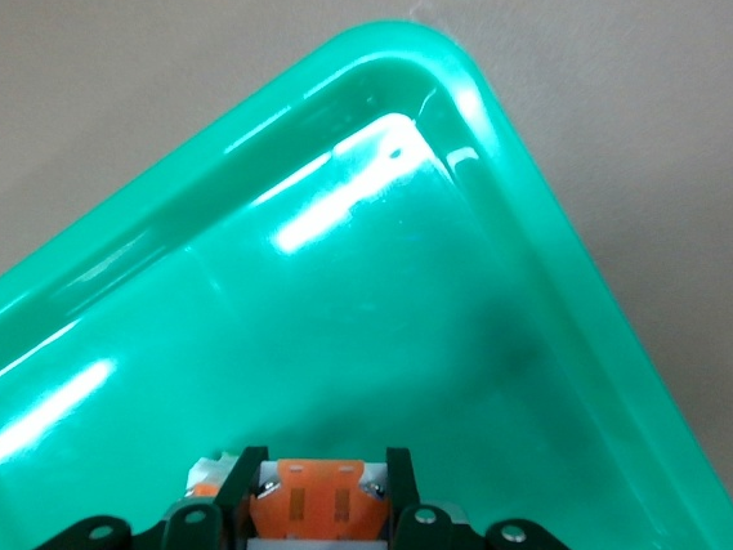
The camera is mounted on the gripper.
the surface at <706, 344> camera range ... 0.196 metres
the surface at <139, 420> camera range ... 0.227 metres
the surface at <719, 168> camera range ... 0.189 metres
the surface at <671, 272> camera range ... 0.195 metres
